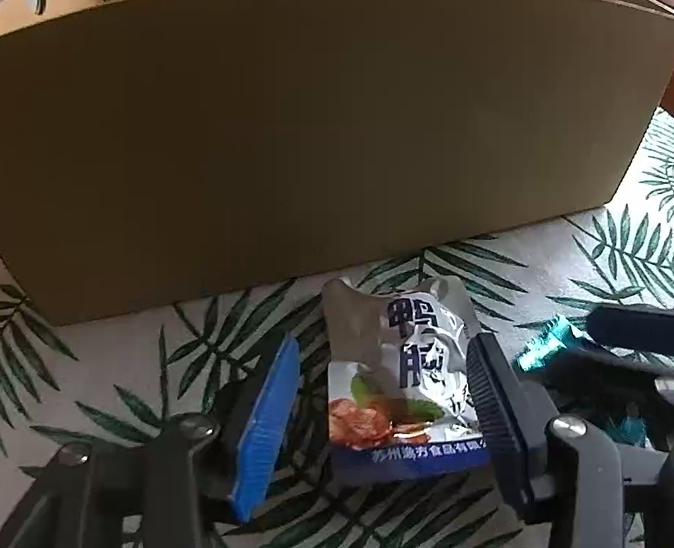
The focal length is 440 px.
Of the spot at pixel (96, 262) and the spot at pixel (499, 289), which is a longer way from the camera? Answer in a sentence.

The spot at pixel (499, 289) is the more distant one.

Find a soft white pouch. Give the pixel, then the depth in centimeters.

(406, 385), 13.6 centimeters

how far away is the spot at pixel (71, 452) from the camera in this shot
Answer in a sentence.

I'd estimate 7.2 centimeters.

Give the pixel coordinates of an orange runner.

I don't see any orange runner in this image.

